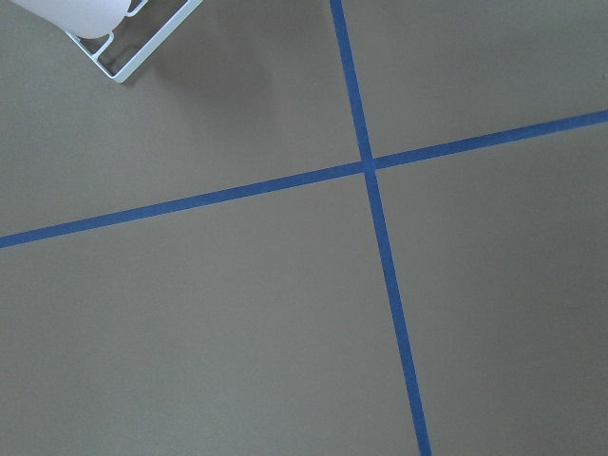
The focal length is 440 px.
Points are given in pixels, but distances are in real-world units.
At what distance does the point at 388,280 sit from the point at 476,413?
0.443 feet

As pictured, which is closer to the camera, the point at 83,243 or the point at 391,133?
the point at 391,133

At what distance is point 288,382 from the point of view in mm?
390

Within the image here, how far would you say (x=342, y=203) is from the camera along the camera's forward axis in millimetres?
384

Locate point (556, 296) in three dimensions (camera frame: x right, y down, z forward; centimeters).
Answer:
(21.0, 5.5, 36.8)

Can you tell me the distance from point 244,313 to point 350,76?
0.226 metres

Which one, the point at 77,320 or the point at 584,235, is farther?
the point at 77,320

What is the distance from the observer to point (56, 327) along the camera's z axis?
0.409m

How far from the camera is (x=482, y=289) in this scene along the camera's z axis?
374 millimetres

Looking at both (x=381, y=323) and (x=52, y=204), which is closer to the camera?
(x=381, y=323)

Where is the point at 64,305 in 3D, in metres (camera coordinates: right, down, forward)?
(-0.222, 0.069, 0.408)

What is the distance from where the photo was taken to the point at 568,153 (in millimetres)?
366

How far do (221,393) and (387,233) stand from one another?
0.205 metres

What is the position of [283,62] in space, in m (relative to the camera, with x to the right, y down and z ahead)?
(-0.018, -0.147, 0.386)

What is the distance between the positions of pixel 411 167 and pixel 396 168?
0.50 inches

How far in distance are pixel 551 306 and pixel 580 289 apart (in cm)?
2.8

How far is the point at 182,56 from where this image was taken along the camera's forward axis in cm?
39.5

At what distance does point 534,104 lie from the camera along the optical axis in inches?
14.47

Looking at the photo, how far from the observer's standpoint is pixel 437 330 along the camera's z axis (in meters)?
0.378

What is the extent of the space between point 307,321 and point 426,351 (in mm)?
105

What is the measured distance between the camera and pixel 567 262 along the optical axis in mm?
367
